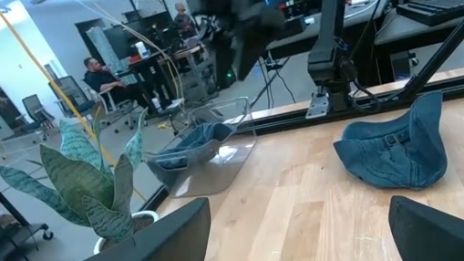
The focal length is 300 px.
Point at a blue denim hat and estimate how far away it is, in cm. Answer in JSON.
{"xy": [390, 151], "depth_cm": 48.1}
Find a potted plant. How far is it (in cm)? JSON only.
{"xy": [88, 198], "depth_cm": 33.8}
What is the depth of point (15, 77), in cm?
446.2
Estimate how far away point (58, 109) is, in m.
4.758
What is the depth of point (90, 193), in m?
0.341
